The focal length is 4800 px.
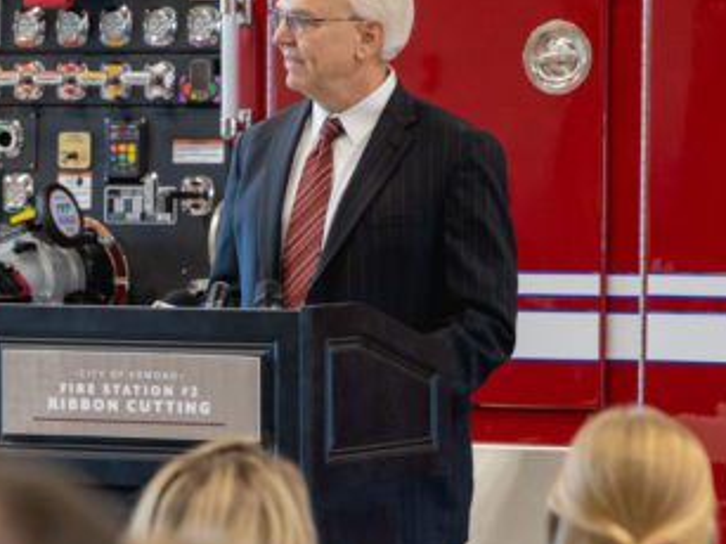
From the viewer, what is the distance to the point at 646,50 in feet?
38.1

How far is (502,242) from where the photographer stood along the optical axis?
944 cm

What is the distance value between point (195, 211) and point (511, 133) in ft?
4.12

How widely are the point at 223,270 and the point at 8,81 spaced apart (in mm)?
3051

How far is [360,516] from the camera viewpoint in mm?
8362

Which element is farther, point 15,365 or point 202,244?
point 202,244

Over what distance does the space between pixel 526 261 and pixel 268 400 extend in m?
3.84

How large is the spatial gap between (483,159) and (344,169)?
360 mm

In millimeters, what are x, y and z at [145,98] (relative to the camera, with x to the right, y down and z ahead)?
(-579, -462, 12748)

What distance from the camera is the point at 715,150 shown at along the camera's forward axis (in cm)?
1152

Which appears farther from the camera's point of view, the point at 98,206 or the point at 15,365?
the point at 98,206

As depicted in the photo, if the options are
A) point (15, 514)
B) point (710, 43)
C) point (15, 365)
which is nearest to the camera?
point (15, 514)

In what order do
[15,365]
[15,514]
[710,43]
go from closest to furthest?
[15,514] < [15,365] < [710,43]

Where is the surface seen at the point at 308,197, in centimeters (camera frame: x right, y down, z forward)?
(-11, -15, 974)

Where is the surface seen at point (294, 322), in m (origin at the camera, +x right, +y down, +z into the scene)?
(-0.11, 0.08, 7.98)

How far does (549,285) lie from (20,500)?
30.5 ft

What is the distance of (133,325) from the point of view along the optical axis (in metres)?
8.15

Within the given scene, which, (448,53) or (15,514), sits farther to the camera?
(448,53)

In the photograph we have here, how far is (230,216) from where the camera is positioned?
32.9ft

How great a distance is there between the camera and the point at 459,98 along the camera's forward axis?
11848 mm

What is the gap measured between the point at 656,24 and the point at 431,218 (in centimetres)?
228

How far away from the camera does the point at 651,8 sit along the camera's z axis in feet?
38.1

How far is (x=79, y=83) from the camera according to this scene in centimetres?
1285
